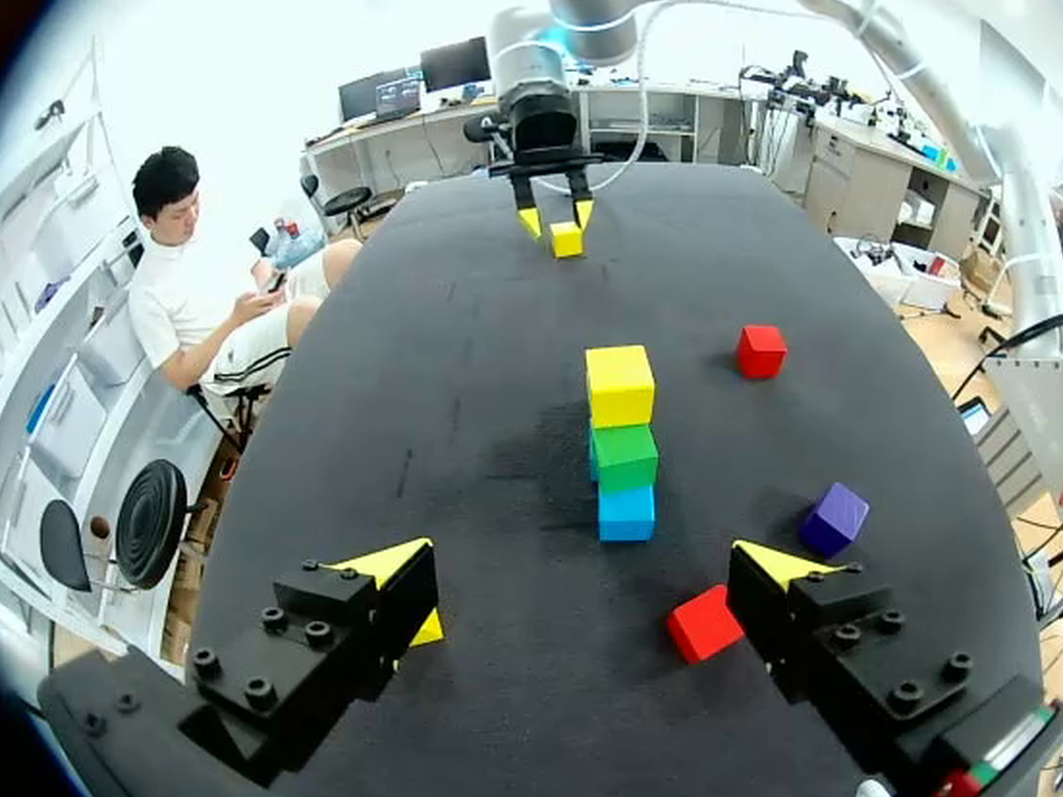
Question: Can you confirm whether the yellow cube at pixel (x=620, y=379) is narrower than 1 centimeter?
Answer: no

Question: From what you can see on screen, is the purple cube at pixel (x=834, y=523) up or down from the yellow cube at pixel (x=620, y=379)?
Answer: down

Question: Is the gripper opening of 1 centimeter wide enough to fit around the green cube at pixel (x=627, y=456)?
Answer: no

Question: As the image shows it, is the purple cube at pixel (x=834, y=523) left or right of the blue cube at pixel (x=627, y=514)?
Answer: right

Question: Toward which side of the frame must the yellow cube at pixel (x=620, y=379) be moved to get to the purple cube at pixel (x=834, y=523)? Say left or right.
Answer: right

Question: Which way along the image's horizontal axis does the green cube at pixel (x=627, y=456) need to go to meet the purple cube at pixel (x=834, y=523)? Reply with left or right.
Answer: right

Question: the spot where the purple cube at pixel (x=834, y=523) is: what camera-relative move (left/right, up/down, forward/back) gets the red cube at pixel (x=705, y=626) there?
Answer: right by 8.6 centimeters / up by 3.8 centimeters / forward by 2.6 centimeters

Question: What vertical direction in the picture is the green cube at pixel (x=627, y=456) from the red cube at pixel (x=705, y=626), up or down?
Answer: up

